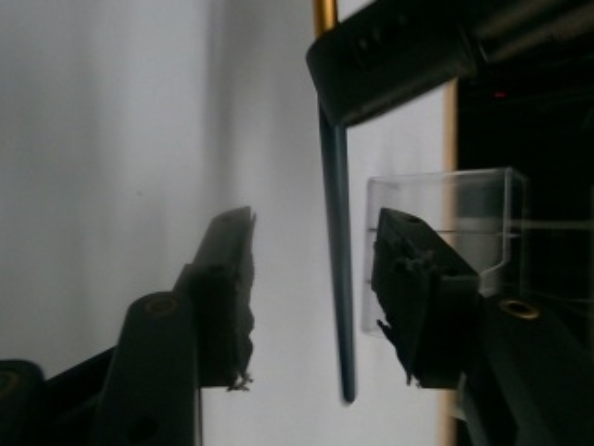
The z-distance from the camera to the point at 15,344 is 13.7 centimetres.
Depth-wise, the point at 364,270 exceeds the point at 318,86 by 21.4 centimetres.
Between the point at 238,32 and the point at 318,307, the one closer to the camera is the point at 238,32.
Looking at the point at 203,157 and the point at 455,236, the camera sits closer to the point at 203,157.
The estimated distance from the point at 318,307 to the point at 364,270 is 6.6 centimetres.
